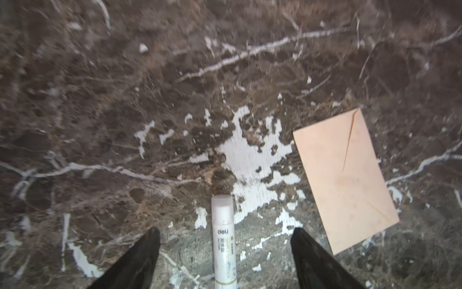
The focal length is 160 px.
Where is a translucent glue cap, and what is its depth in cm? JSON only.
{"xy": [222, 201], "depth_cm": 18.4}
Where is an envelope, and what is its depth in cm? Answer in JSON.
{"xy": [355, 205], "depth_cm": 22.2}
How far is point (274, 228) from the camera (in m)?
0.207
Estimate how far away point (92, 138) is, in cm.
18.8
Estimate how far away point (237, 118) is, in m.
0.214
